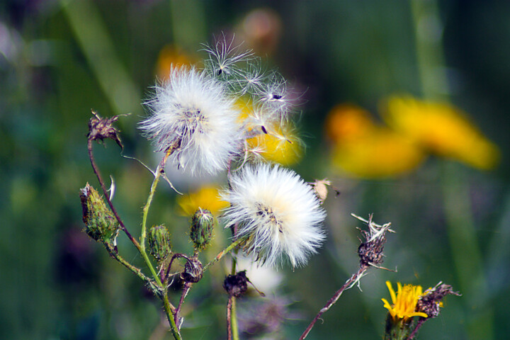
The direct distance between the thistle stem seen at (x=107, y=195) and the dried flower bud seen at (x=97, y=215) works out to 1 centimeter.
The camera is separated from the thistle stem seen at (x=107, y=195) by 19 centimeters.
The 3D distance between the surface at (x=180, y=128) and the surface at (x=272, y=169) comes to 3 centimeters.
The surface at (x=109, y=132) lies at a distance from the surface at (x=215, y=112) of about 3 centimeters.
